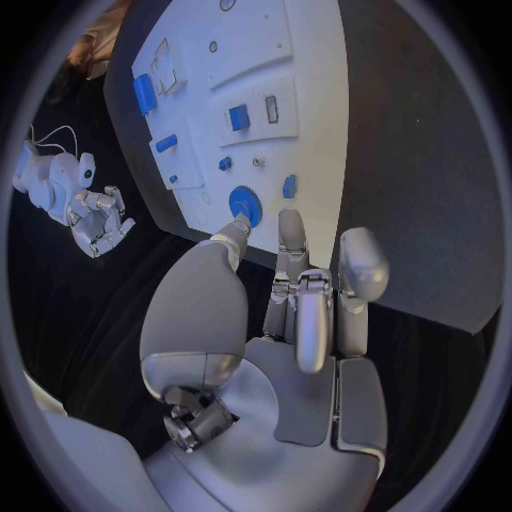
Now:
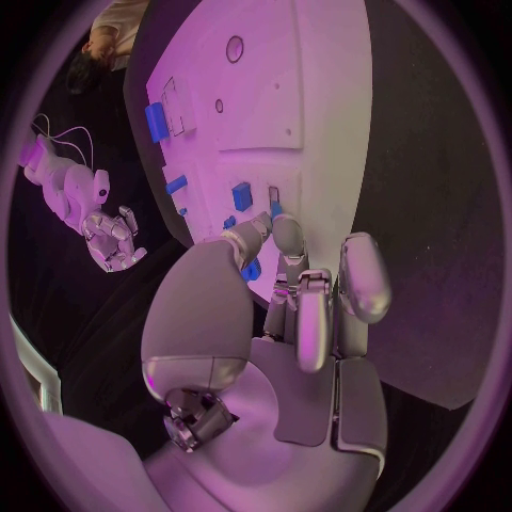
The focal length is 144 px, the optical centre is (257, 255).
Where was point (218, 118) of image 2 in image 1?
[211, 58]
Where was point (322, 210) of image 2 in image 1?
[319, 107]
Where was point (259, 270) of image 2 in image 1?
[260, 208]
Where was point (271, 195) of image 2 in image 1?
[268, 107]
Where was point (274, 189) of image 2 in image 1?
[271, 98]
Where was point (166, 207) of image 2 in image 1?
[153, 192]
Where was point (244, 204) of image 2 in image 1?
[242, 122]
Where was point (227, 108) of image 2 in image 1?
[221, 46]
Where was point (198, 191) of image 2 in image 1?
[189, 144]
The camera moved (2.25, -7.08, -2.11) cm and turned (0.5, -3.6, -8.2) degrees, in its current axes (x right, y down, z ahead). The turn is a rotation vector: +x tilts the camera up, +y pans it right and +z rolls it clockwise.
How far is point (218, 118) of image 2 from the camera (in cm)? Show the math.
Match in image 1: (211, 58)
Lens distortion: too large to triangulate
Depth by eye ≈ 12.7 cm
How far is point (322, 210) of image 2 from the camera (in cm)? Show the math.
Match in image 1: (319, 107)
Lens distortion: too large to triangulate
Depth by eye ≈ 12.1 cm
